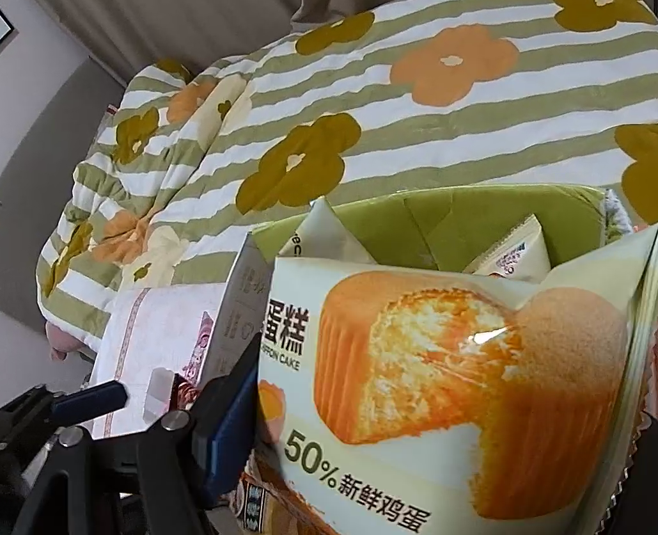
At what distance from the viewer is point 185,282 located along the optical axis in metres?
0.789

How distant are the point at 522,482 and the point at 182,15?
1688 mm

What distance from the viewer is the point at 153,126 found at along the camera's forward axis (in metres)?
1.121

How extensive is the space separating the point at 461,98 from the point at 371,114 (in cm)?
19.1

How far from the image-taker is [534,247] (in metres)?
0.198

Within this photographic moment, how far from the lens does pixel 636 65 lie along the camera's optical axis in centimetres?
48.1

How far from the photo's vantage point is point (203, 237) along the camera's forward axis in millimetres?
844

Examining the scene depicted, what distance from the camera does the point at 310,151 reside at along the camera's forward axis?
0.803 metres

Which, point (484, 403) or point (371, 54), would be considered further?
point (371, 54)

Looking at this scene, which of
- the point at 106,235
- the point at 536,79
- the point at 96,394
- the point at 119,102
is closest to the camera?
the point at 96,394

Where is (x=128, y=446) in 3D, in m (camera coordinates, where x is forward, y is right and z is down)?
(0.082, -0.052, 0.045)

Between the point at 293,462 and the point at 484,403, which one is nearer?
the point at 484,403

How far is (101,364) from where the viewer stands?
0.528m

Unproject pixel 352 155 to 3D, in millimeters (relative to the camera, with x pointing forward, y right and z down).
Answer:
(742, 42, -217)

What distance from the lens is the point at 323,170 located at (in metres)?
0.759

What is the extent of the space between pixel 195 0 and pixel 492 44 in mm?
1143

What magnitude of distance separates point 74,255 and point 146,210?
0.277 metres

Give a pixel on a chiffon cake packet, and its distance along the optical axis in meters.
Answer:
[453, 382], 0.060 meters
